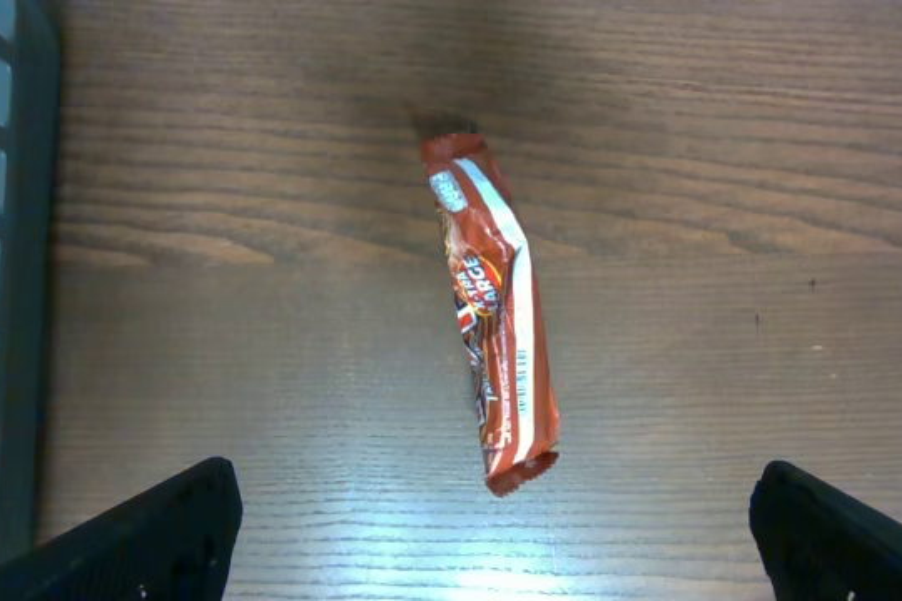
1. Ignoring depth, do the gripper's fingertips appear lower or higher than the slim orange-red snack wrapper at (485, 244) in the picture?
Lower.
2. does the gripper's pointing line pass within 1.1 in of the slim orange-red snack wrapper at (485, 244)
Yes.
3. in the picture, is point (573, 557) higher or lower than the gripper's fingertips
Lower.
